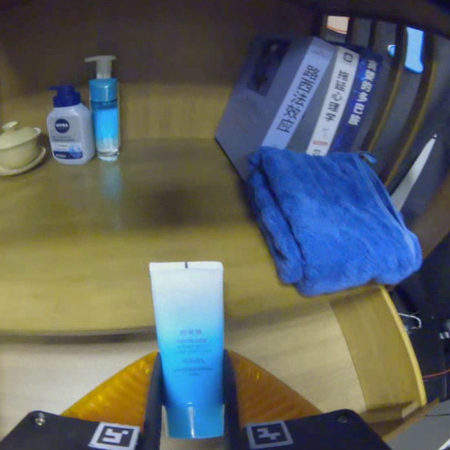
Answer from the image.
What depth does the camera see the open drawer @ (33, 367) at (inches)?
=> I'd say 10.1 inches.
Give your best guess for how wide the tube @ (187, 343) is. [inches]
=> 1.3 inches
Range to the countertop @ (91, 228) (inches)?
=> It's about 10.3 inches away.
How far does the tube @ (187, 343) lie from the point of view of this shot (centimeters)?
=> Depth: 12.9 centimeters.
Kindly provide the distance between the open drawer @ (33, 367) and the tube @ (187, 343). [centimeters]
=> My estimate is 25.8 centimeters.
